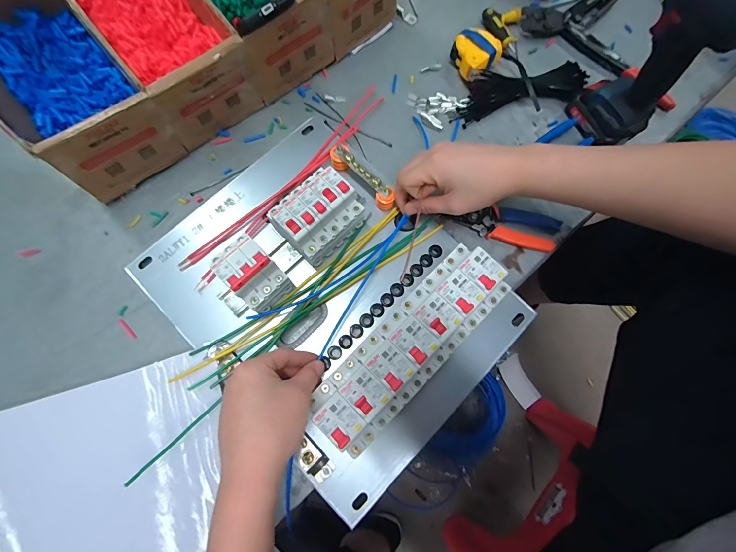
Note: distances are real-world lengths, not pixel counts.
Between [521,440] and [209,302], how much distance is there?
30.24 inches

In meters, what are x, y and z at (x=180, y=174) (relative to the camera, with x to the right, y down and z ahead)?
(-0.263, -0.142, 0.497)

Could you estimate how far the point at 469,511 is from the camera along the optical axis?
77.6 centimetres

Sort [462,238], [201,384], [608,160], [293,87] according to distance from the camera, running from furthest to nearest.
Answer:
[293,87] > [462,238] > [201,384] > [608,160]

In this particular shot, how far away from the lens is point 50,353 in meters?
0.424

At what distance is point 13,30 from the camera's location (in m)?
0.499

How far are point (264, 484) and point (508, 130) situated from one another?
1.768ft

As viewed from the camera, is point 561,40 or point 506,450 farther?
point 506,450

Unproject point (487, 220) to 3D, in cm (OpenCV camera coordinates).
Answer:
(16.5, -7.6, 48.7)

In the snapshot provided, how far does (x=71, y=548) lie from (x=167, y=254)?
45.7 cm

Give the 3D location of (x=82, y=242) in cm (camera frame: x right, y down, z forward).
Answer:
(-37.6, -4.4, 46.6)

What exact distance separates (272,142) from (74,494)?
2.012 ft

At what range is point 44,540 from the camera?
0.479 m

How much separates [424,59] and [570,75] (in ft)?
0.724

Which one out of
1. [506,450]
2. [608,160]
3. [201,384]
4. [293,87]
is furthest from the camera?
[506,450]

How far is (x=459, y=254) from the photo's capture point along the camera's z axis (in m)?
0.410

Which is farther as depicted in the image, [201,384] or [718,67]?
[718,67]

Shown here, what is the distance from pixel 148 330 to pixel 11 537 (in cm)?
30.0

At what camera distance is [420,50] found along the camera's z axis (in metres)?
0.568

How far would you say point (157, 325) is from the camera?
429 millimetres

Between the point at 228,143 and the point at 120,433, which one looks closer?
the point at 228,143

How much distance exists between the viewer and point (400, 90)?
0.540 metres

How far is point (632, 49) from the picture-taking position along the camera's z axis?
591mm
